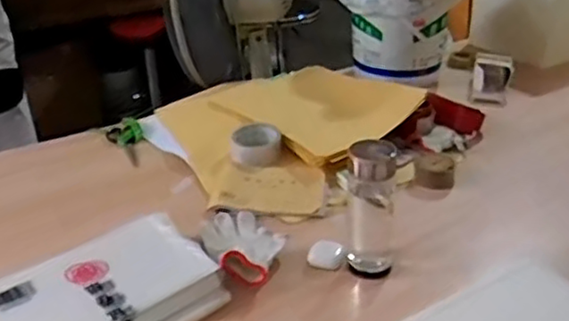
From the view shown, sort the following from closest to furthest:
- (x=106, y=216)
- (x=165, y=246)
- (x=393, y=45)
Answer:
(x=165, y=246) < (x=106, y=216) < (x=393, y=45)

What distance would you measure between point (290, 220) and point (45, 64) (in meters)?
2.054

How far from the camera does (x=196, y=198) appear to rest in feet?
3.678

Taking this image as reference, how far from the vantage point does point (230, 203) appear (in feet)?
3.563

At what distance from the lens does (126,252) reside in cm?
90.8

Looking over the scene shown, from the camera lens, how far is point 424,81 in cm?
149.5

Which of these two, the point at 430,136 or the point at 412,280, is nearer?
the point at 412,280

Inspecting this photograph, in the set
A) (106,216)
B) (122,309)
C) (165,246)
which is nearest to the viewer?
(122,309)

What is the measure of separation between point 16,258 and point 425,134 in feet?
2.400

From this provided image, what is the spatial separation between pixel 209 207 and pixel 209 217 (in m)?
0.026

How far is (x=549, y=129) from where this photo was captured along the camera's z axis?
1392 millimetres

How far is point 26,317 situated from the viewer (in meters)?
0.816

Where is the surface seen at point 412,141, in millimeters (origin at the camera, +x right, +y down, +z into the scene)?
(244, -36, 1240)

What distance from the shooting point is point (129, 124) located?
4.439 feet

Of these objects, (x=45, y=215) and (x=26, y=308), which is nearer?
(x=26, y=308)

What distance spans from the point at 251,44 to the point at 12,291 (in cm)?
88.6

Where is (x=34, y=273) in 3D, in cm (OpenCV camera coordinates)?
(-31.6, 14.3, 88.8)

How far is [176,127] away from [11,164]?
1.001 ft

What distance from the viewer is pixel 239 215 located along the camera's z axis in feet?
3.446

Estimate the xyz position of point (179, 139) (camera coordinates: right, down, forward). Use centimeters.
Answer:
(-19.7, -4.1, 128.8)

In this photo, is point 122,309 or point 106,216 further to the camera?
point 106,216

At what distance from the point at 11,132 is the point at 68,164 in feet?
4.317

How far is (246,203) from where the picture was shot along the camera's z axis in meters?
1.084
